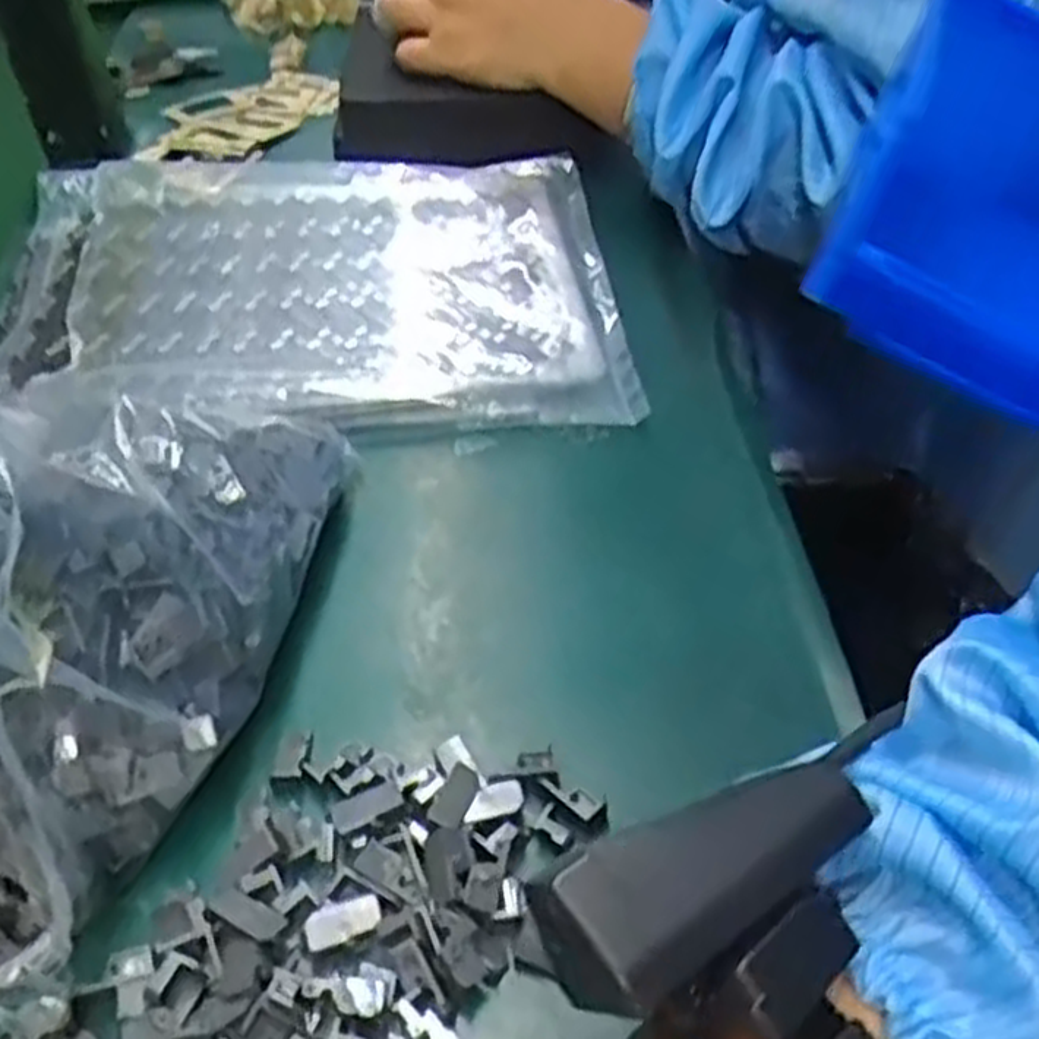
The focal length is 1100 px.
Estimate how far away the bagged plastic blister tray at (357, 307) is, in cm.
53.2
